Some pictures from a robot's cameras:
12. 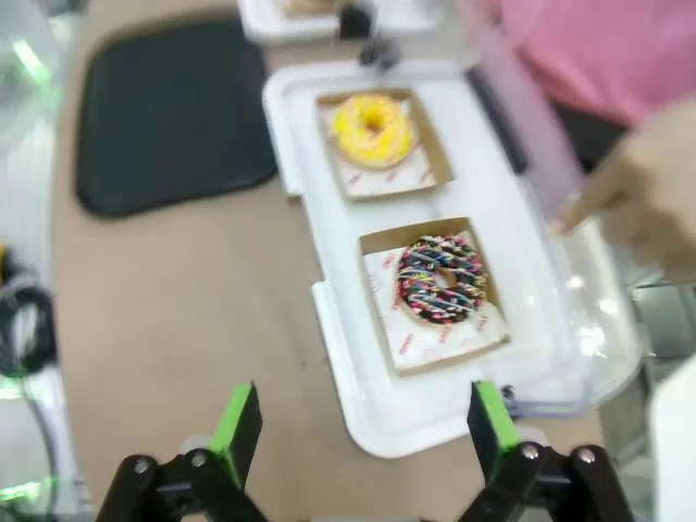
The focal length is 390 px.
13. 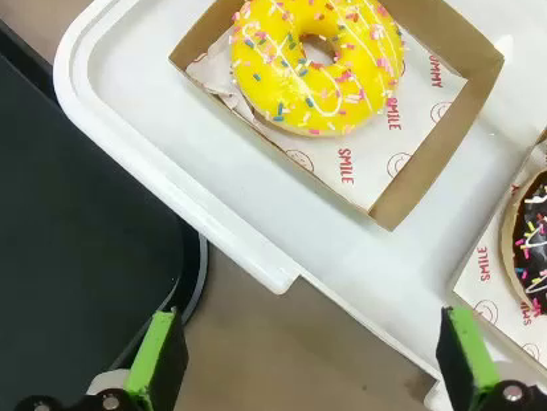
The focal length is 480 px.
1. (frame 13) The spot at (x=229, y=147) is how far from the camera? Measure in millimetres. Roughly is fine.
258 millimetres
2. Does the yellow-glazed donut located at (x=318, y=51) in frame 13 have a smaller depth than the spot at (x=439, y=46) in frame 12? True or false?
true
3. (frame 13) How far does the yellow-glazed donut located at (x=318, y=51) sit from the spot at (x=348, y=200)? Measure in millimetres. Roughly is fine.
85 millimetres
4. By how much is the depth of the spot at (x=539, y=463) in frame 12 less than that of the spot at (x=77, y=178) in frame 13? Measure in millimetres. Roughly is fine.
168 millimetres
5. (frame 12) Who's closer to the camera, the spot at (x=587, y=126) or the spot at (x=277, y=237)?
the spot at (x=277, y=237)
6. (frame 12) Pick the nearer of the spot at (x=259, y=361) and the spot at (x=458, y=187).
the spot at (x=259, y=361)
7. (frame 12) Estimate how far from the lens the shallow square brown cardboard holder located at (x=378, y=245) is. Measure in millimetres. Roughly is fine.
403 millimetres
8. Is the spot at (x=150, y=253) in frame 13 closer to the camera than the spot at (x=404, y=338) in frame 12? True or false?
true
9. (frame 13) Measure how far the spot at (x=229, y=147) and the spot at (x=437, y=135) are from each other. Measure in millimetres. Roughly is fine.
117 millimetres
